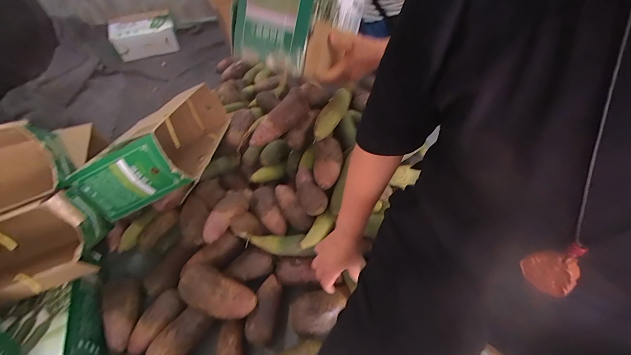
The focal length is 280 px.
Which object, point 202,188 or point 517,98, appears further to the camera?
point 202,188

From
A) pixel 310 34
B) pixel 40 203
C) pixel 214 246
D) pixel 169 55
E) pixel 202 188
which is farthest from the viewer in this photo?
pixel 169 55

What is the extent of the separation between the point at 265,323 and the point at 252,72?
1.157 m

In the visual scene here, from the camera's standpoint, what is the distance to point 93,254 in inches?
28.25

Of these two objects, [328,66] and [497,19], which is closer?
[497,19]

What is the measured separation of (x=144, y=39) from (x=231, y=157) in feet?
4.610

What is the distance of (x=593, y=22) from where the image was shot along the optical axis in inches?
5.48

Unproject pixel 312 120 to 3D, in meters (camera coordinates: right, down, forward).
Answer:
(-0.008, -0.162, 0.798)

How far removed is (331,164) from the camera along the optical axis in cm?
68.9

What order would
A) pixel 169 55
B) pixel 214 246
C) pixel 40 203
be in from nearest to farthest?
pixel 40 203 < pixel 214 246 < pixel 169 55

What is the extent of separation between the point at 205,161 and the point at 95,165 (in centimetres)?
22.2

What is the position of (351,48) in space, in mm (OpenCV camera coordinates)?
(71, -258, 561)

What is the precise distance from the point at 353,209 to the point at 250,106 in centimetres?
88.0

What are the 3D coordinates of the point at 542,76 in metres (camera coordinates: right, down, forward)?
(0.133, -0.059, 0.164)

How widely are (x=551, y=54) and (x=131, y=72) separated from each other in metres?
1.910

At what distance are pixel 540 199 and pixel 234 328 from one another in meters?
0.583

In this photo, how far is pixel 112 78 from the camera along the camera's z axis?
1518 mm

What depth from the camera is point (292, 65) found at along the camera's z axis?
1.606 feet

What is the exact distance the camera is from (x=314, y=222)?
68.6cm

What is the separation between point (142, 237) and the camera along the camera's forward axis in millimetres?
800

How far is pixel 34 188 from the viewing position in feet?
2.620

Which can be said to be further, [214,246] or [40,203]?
[214,246]

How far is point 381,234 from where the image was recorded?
402 mm
